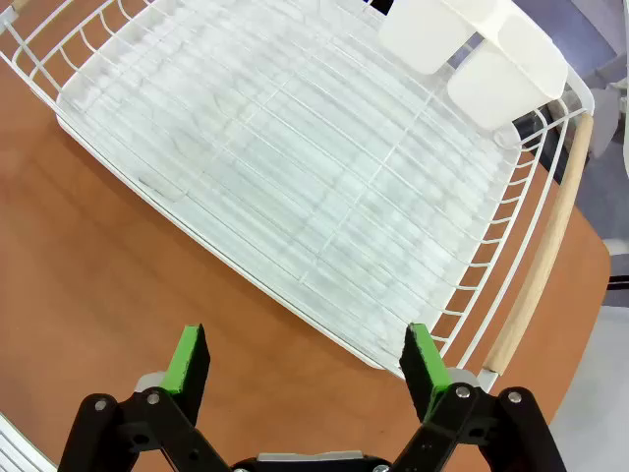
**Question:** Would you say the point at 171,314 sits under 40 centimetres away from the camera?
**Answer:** Yep.

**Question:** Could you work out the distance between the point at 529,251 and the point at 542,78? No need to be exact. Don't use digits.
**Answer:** Nineteen centimetres.

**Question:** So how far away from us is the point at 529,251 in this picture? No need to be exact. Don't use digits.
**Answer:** Thirty-five centimetres.

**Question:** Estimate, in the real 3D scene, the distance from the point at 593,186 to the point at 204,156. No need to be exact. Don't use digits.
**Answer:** One hundred sixty-six centimetres.

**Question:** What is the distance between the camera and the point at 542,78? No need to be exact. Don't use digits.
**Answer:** Twenty-three centimetres.

